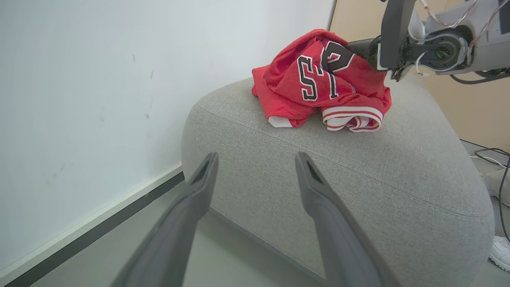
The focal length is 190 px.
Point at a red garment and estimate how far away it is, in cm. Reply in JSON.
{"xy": [316, 77], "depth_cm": 27.4}
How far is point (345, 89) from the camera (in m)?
0.280
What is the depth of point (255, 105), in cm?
36.0
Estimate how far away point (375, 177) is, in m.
0.265
